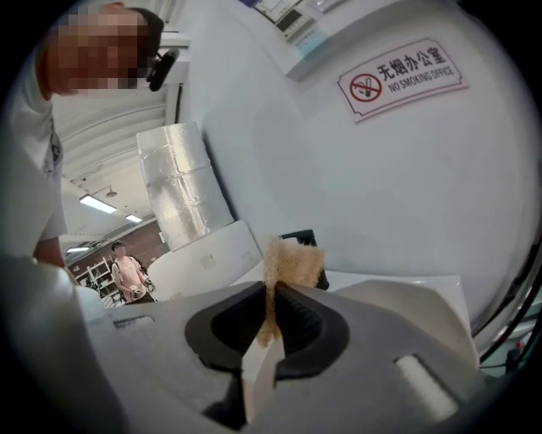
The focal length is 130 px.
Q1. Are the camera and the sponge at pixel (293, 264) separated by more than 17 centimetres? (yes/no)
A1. no

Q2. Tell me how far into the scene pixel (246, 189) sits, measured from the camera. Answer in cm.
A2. 56.4 centimetres

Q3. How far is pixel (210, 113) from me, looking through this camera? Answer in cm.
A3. 56.0 centimetres

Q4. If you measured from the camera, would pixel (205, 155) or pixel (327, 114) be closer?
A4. pixel (327, 114)

